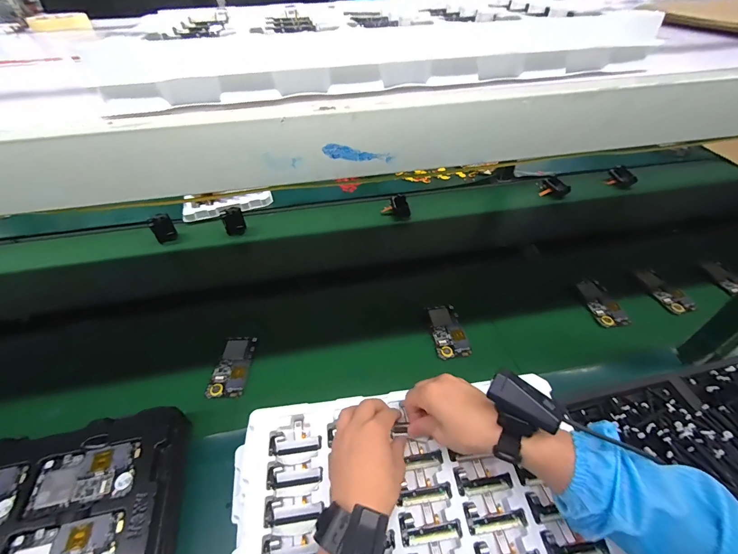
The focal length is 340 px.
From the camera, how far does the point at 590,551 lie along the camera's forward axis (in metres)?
0.370

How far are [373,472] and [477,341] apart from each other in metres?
0.367

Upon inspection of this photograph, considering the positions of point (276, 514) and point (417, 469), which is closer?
point (276, 514)

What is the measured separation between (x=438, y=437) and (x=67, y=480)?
0.482m

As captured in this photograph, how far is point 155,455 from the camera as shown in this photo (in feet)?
1.485

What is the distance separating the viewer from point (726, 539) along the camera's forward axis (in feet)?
0.874

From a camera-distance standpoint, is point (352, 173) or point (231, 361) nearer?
point (352, 173)

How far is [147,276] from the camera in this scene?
30.16 inches

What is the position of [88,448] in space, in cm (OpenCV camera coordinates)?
(-38.6, 23.6, 46.1)

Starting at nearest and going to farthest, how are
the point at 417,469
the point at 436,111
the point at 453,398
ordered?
the point at 436,111 < the point at 453,398 < the point at 417,469

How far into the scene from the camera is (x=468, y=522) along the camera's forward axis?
382 millimetres

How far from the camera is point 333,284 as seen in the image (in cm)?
72.9

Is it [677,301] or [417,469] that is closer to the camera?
[417,469]

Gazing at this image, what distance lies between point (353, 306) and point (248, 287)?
238 millimetres

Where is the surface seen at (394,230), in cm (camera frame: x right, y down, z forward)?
(6.8, -12.4, 89.5)

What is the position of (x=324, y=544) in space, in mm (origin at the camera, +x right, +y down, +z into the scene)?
(-41, 249, 311)

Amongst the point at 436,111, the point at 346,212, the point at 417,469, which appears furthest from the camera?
the point at 346,212

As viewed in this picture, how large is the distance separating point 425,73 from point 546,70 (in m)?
0.106

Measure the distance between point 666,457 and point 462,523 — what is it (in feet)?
0.897

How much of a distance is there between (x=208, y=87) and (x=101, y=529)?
506mm

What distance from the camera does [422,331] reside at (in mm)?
665

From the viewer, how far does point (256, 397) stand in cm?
57.4

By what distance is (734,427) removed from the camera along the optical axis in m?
0.471
